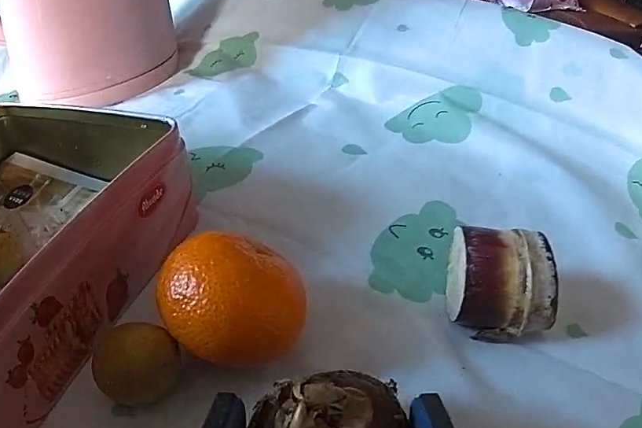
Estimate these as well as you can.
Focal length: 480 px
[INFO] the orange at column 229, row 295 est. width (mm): 47
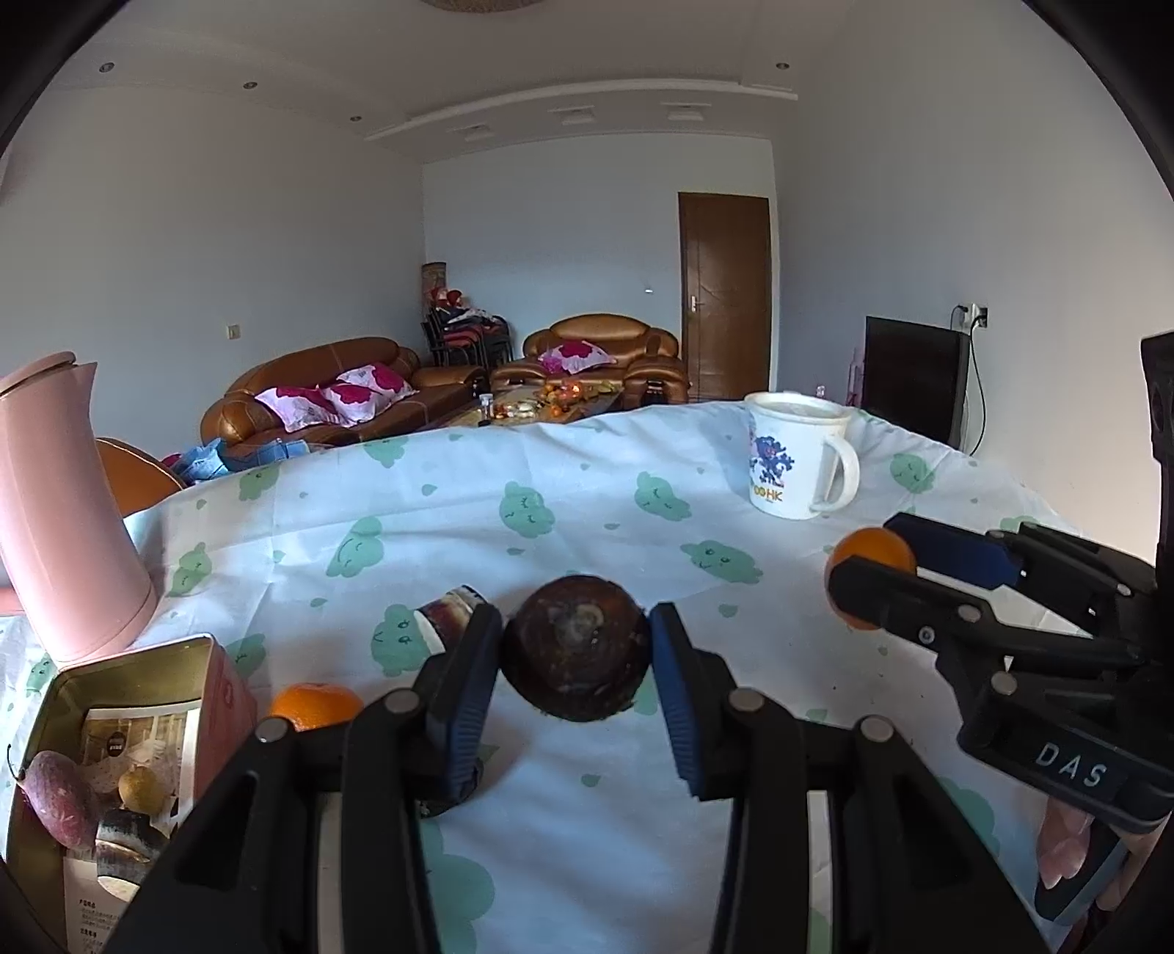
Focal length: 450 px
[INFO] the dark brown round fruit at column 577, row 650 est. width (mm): 37
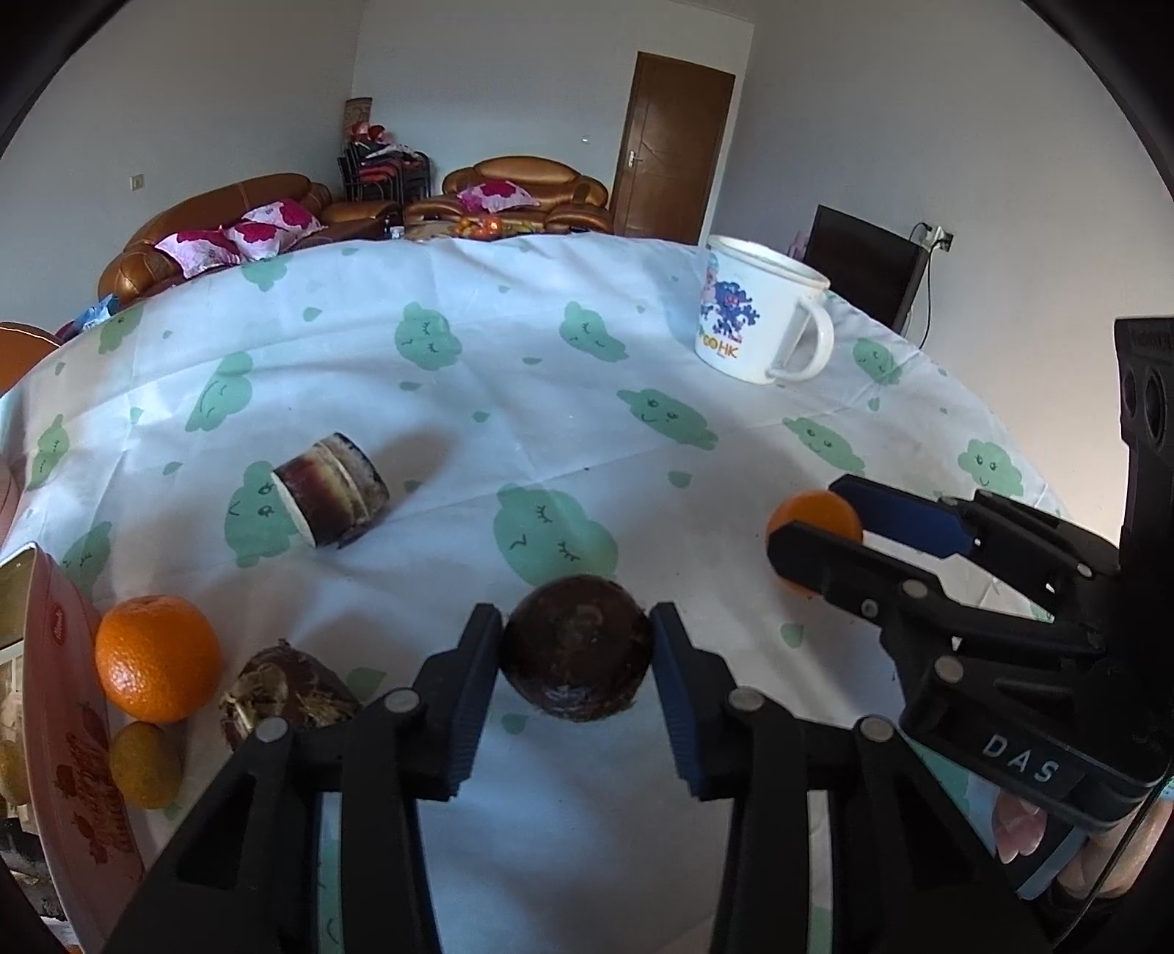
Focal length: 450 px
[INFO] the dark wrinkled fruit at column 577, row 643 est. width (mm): 38
